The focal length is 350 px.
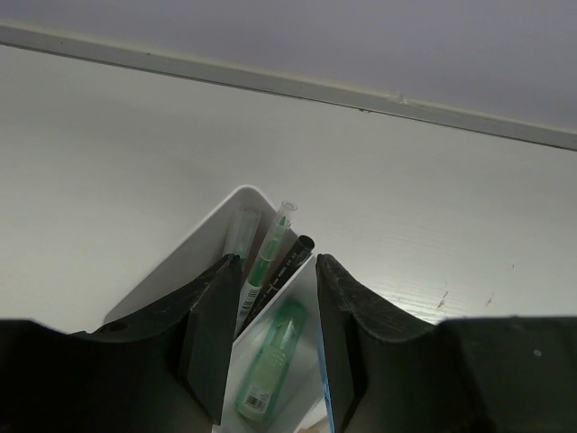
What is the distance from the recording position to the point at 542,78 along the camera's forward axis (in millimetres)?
366

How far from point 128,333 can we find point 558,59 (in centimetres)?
44.4

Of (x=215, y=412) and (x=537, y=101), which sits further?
(x=537, y=101)

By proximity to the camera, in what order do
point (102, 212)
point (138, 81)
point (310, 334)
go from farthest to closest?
1. point (138, 81)
2. point (102, 212)
3. point (310, 334)

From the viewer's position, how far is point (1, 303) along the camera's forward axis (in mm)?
262

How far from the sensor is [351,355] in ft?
0.21

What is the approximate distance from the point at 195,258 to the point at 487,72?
36.5cm

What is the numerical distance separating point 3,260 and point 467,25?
0.45 metres

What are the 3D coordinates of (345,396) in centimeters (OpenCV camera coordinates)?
(1.1, 3.6, 7.3)

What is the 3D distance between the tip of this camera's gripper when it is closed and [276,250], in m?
0.03

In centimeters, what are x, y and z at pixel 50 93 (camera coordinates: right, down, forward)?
(-23.3, -12.4, 33.9)

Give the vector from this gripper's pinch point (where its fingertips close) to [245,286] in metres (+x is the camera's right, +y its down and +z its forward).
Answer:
(-0.019, 0.019, 0.043)

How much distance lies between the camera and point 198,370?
8.3 centimetres

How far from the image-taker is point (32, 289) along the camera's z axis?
269 mm

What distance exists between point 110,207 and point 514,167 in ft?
1.31

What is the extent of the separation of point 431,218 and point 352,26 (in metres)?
0.20

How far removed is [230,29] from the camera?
0.36 metres

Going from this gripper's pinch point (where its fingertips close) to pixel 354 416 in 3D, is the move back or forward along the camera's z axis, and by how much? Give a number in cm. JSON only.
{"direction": "back", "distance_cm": 7.6}

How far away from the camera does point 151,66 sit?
383mm

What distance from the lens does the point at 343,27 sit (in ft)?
1.13

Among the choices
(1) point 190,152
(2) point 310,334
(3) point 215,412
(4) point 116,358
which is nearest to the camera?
(4) point 116,358

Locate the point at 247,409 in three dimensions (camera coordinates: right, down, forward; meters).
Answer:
(-0.029, 0.126, 0.236)

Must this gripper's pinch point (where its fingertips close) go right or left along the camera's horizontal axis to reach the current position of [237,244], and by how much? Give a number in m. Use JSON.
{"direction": "left", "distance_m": 0.023}

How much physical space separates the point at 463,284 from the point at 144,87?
1.179ft

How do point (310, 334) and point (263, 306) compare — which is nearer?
point (263, 306)

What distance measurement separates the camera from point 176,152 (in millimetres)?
329

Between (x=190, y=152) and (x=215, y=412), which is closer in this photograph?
(x=215, y=412)
